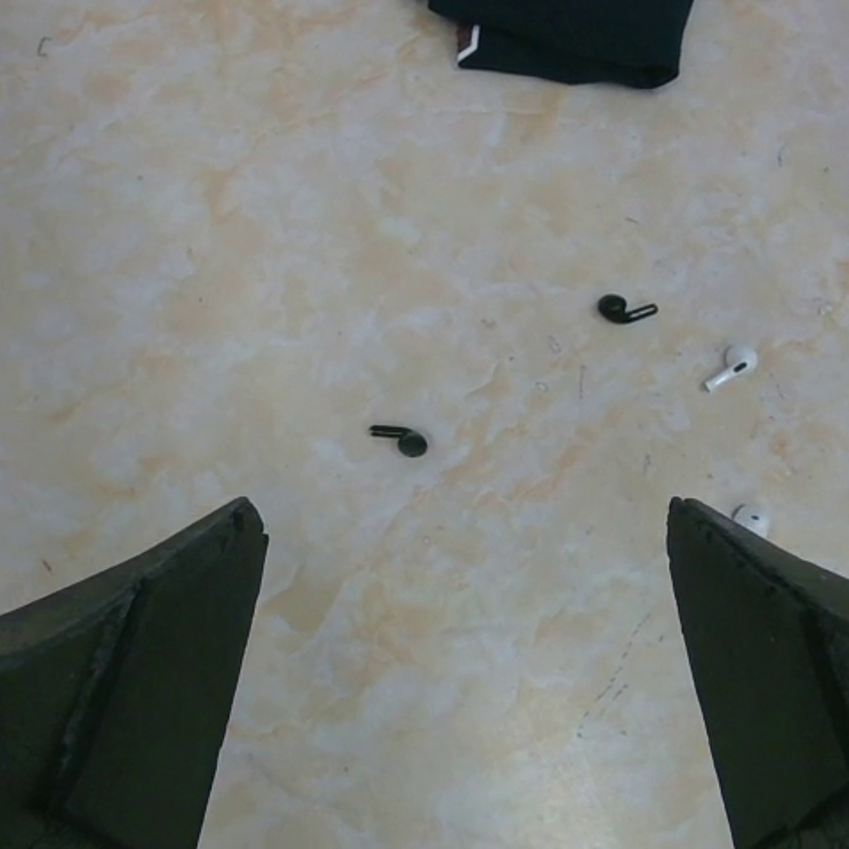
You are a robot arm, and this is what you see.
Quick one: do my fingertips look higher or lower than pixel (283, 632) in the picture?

Higher.

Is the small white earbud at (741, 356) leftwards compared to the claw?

No.

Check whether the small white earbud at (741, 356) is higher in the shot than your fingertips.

Yes.

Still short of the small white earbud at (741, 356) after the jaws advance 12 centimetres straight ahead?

Yes.

